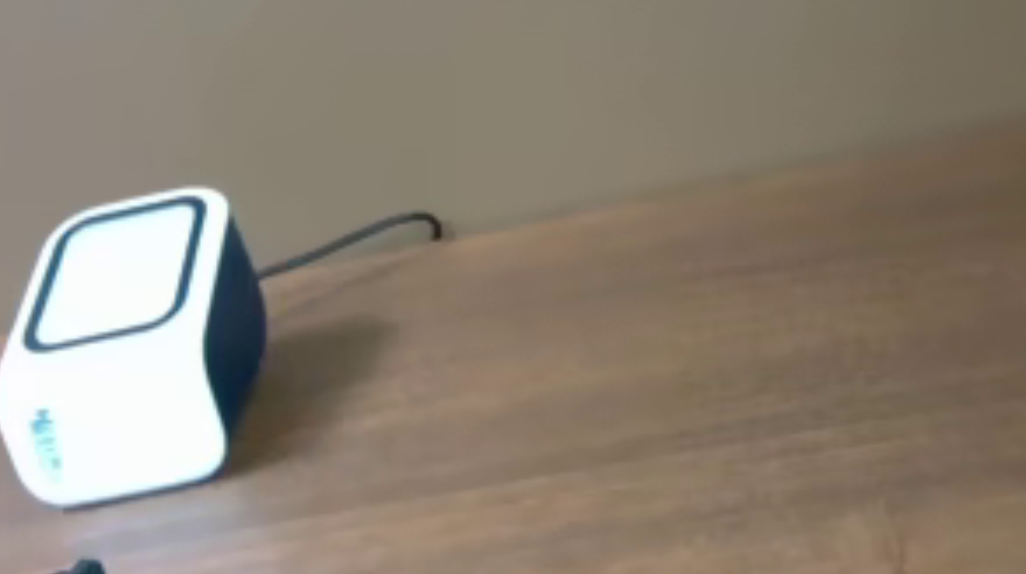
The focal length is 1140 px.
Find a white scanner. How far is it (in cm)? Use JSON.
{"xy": [120, 344], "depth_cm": 45.6}
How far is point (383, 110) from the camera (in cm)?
60.4
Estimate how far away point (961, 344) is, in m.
0.445
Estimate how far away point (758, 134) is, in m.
0.621
